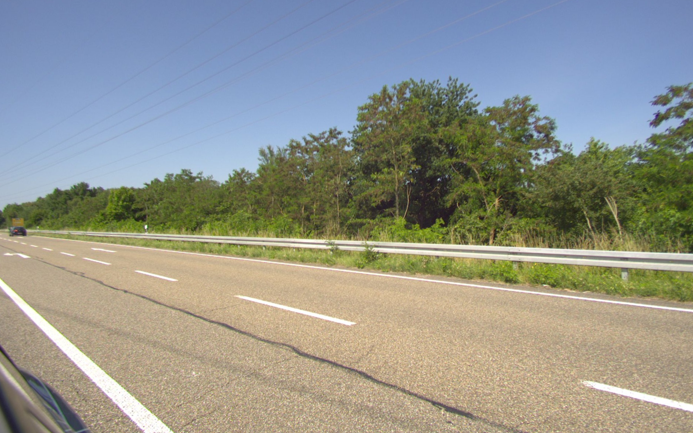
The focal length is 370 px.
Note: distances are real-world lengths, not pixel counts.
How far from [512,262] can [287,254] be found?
748 cm

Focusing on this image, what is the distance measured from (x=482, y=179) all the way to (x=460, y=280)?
1458cm

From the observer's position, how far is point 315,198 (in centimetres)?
2627

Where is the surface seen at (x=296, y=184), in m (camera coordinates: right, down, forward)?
(-4.74, -2.93, 34.56)

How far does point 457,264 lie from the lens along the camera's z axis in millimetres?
8950

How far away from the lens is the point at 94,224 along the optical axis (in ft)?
167

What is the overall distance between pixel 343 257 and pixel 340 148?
13.9 meters

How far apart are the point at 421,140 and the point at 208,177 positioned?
27.5 metres

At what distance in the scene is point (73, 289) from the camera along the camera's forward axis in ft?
27.6

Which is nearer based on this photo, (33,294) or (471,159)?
(33,294)

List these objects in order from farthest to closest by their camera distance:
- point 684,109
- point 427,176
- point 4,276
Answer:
point 427,176 → point 684,109 → point 4,276

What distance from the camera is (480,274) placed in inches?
335

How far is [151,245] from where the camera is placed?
2254cm

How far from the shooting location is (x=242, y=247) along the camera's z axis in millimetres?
15782

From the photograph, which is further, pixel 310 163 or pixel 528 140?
pixel 310 163

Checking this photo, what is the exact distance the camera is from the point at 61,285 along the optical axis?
8820 millimetres

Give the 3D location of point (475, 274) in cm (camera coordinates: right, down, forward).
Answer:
(301, 130, 858)

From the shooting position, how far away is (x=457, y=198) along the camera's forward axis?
2056 centimetres

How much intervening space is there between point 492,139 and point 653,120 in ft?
24.3

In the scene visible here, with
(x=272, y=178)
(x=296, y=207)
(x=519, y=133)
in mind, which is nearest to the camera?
(x=519, y=133)

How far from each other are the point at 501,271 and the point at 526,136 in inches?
682

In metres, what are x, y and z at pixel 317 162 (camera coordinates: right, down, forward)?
(-2.11, -3.92, 27.39)

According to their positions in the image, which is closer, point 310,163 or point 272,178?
point 310,163
